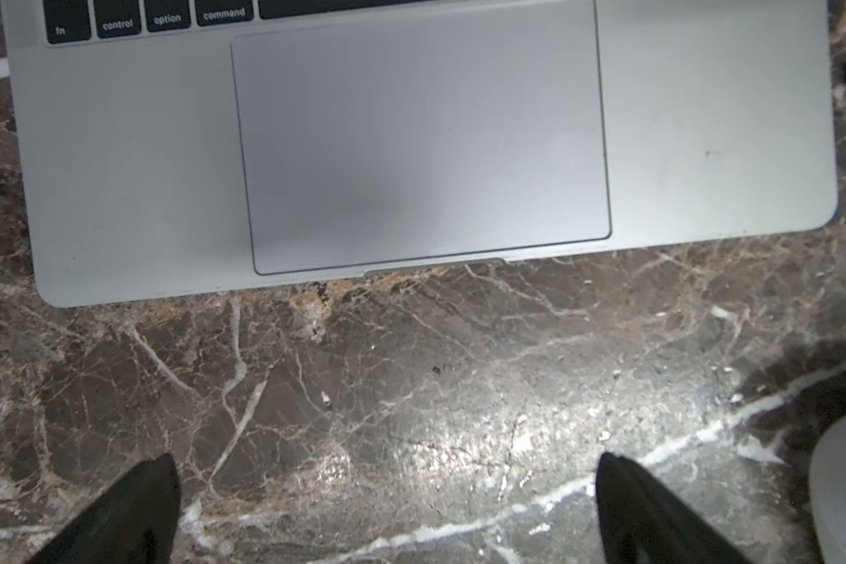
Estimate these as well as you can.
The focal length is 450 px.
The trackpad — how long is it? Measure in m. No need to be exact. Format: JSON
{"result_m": 0.14}
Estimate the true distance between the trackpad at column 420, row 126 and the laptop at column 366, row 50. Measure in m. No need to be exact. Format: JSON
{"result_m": 0.03}
